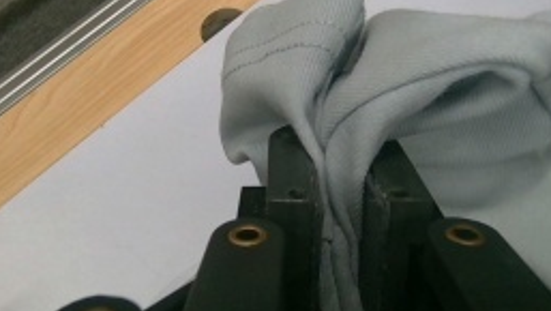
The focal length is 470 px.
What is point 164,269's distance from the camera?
0.353m

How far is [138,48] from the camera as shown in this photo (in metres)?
0.454

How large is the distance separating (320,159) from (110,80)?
39.4 cm

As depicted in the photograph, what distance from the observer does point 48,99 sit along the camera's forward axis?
1.459 ft

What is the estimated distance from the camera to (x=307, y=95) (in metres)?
0.096

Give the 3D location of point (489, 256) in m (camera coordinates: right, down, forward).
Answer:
(0.030, 0.014, 0.066)

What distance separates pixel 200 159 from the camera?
1.252 ft

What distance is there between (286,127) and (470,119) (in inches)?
1.62

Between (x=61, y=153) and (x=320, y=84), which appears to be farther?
(x=61, y=153)

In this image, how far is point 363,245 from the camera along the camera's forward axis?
9.1cm

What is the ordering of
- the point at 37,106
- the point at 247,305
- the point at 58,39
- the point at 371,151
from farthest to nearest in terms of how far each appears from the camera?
the point at 58,39
the point at 37,106
the point at 371,151
the point at 247,305

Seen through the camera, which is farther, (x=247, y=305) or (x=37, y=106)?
(x=37, y=106)

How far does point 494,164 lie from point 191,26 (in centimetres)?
38.8

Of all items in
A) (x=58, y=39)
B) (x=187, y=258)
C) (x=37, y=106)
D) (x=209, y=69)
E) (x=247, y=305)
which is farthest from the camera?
(x=58, y=39)

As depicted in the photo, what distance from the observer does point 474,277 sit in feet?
0.202

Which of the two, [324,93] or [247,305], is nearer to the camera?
[247,305]

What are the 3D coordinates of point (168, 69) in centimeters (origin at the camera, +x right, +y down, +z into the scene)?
(-10.2, -8.2, 44.1)

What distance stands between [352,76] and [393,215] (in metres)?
0.036

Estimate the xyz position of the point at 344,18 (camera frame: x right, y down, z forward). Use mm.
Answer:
(16, -31, 104)

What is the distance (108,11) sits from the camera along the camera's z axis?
120.8 centimetres

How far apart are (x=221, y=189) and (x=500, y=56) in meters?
0.297

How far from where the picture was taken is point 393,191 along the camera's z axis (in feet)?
0.262

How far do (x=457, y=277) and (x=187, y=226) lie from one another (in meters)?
0.317
